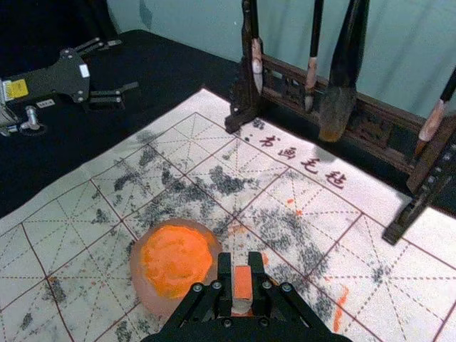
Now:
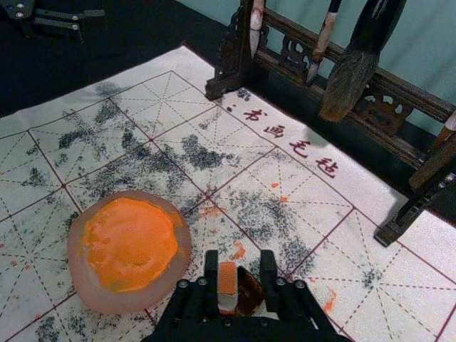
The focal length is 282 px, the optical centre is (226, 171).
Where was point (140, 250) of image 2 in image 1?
[184, 265]
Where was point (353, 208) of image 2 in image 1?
[361, 213]
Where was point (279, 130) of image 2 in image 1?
[291, 151]
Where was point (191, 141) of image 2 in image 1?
[217, 171]
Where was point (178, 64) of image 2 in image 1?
[200, 106]
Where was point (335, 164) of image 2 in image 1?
[343, 176]
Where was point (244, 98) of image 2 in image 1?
[258, 127]
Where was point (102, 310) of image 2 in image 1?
[161, 313]
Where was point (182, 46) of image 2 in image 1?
[203, 89]
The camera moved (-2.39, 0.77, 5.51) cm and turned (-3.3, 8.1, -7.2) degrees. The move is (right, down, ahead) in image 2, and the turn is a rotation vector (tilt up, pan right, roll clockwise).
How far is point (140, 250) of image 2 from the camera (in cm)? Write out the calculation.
In image 1: (184, 265)
Lens distortion: small
With the camera's turn undone = (184, 265) rotated by (3.3, -8.1, 7.2) degrees = (132, 242)
Disparity in x = 132 - 140 = -8 px, too small to triangulate
Depth by eye: about 21.4 cm
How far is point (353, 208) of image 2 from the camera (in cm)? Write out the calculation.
In image 1: (361, 213)
Lens distortion: small
With the camera's turn undone = (361, 213) rotated by (3.3, -8.1, 7.2) degrees = (309, 208)
Disparity in x = 309 - 353 = -44 px
Pixels from centre = 309 - 226 = 83 px
Depth = (focal length * move right - pixels from centre * move ahead) / disparity = (282 * (-2.39) - 83 * 5.51) / (-44) = (-673.98 - 457.33) / (-44) = -1131.31 / (-44) = 25.7 cm
